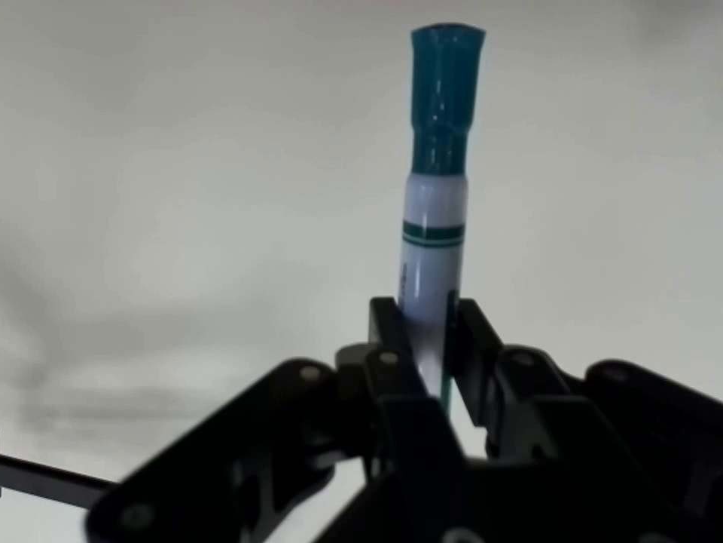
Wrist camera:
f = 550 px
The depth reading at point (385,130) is 597 millimeters.
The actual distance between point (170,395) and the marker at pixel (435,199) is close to 588 millimeters.
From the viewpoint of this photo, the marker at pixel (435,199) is 149 millimeters away.
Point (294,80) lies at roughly 589 millimeters from the camera.
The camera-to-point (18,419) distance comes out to 659 millimeters.
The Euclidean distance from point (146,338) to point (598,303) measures 516 millimeters.
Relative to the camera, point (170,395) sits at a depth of 653 millimeters.
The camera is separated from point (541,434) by 99 millimeters.
